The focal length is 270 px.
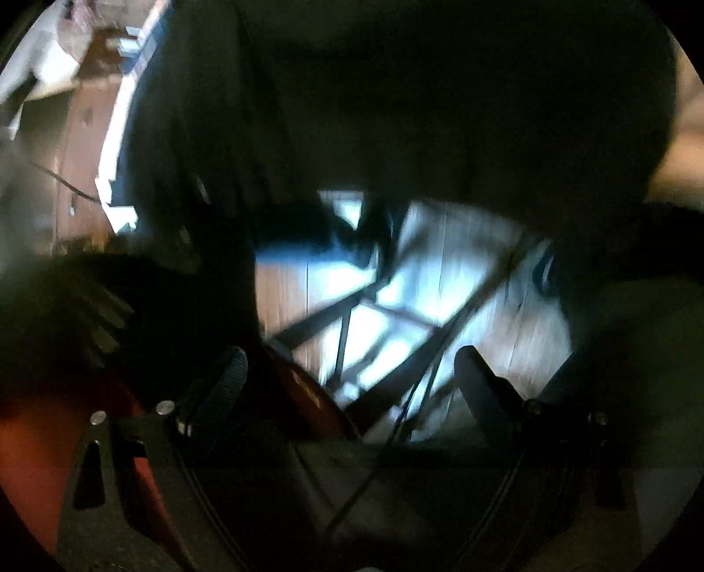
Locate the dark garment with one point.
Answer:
[418, 97]

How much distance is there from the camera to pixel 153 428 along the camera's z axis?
0.195 feet

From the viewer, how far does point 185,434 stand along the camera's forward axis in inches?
2.52

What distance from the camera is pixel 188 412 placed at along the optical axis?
72mm
